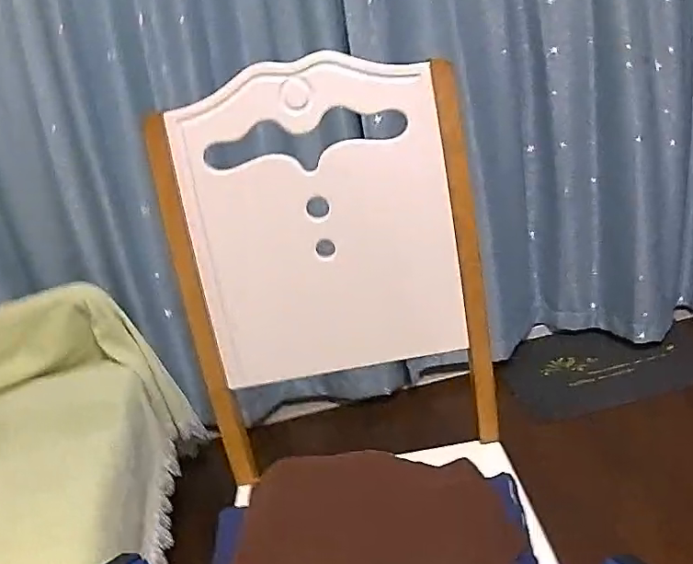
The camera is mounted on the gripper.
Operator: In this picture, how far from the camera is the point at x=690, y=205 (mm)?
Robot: Its depth is about 1773 millimetres.
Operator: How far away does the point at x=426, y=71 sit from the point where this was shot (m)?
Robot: Maybe 0.815 metres.
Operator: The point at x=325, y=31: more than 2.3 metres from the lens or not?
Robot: No
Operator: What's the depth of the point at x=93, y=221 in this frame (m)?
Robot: That's 1.524 metres.
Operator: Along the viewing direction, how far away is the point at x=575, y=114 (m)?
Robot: Around 1.680 metres.
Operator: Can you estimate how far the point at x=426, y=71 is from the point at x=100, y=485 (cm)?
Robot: Close to 83.0 centimetres.
